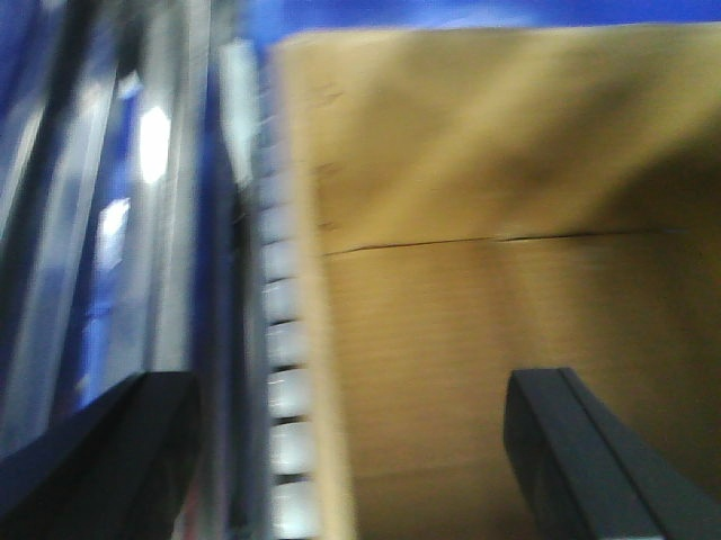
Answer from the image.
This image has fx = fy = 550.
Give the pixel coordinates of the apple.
This photo doesn't show any apple.
Figure out whether the spot at pixel (686, 79) or the spot at pixel (34, 342) is nearer the camera.
Should be the spot at pixel (686, 79).
Any idea how far the spot at pixel (149, 294) is from the carton at (507, 225) (centimeters)? No need to be exact.
Looks like 27 cm.
how far away is the spot at pixel (365, 222) from the camera in this shot
In centimeters, please. No need to be exact.
Looks like 39 cm.
